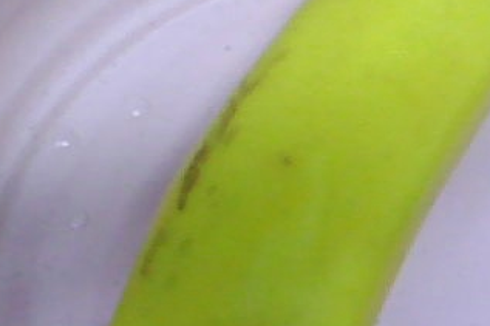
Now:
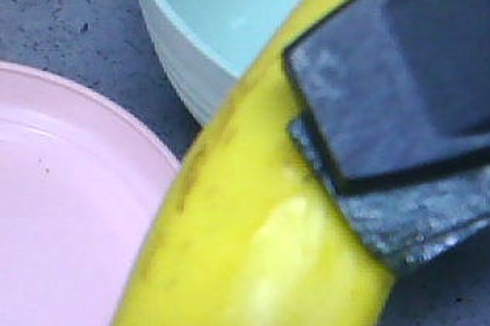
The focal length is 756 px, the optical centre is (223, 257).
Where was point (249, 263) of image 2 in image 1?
moved
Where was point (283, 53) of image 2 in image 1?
moved
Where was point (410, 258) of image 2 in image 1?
moved
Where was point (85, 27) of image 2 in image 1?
out of view
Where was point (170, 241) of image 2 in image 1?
moved
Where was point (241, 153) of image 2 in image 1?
moved
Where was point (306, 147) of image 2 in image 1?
moved
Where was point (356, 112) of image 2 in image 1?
out of view
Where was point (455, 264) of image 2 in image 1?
out of view
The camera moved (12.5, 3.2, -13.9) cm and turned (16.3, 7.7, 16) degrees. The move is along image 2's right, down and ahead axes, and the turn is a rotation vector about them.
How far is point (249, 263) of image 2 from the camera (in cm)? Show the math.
Same point in image 1: it moved, so can't triangulate
Estimated depth ≈ 10.3 cm
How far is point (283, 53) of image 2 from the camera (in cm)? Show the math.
Same point in image 1: it moved, so can't triangulate
Estimated depth ≈ 10.4 cm
